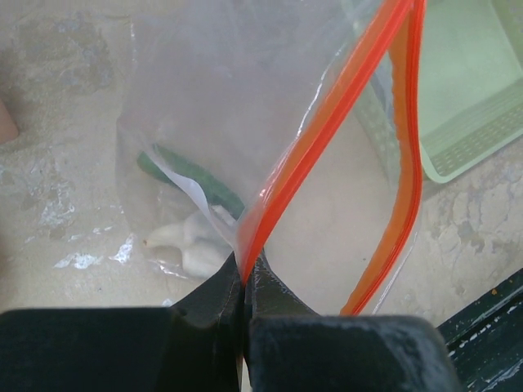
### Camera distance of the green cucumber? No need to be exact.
approx. 33 cm

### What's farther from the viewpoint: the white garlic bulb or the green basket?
the green basket

